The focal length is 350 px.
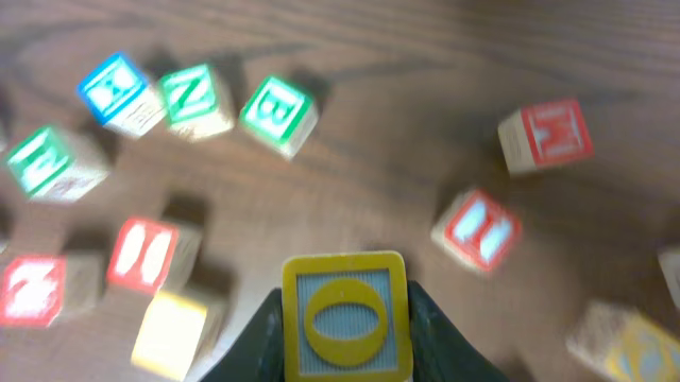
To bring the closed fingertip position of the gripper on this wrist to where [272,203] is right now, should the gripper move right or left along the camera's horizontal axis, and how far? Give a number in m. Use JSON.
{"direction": "left", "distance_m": 0.038}

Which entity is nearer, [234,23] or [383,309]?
[383,309]

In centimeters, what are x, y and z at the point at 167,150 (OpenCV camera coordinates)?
(-10.7, -2.5, 21.7)

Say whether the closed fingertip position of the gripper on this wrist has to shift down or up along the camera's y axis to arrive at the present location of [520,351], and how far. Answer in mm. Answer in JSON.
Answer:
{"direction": "down", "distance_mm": 55}

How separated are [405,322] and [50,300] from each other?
0.196 meters

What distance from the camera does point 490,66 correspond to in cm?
20.9

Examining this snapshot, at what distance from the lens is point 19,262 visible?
18.3cm

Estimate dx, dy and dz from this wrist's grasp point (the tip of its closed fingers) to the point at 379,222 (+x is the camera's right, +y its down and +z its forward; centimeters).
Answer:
(2.6, -1.6, 10.8)

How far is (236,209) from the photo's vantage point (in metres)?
0.209

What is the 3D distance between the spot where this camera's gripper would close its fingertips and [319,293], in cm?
1.7

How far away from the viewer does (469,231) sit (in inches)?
6.66

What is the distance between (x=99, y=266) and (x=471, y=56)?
10.27 inches

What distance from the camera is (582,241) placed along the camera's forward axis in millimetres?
194

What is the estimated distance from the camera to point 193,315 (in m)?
0.174

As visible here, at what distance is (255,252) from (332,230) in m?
0.047

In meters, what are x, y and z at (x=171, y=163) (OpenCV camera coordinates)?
(-0.103, -0.016, 0.216)

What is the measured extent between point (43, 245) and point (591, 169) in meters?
0.337

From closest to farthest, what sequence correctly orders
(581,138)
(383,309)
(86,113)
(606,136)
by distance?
(383,309), (581,138), (606,136), (86,113)

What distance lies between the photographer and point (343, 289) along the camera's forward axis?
8.2 centimetres

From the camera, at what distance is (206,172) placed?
0.213 m

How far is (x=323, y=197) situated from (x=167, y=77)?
0.110 m

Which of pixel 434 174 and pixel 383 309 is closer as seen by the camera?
pixel 383 309

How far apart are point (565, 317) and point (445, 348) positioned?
174 millimetres

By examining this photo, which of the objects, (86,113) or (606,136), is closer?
(606,136)

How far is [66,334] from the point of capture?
207mm

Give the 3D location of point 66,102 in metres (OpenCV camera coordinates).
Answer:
(-0.178, -0.058, 0.225)

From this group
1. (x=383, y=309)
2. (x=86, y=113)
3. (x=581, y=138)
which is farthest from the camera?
(x=86, y=113)
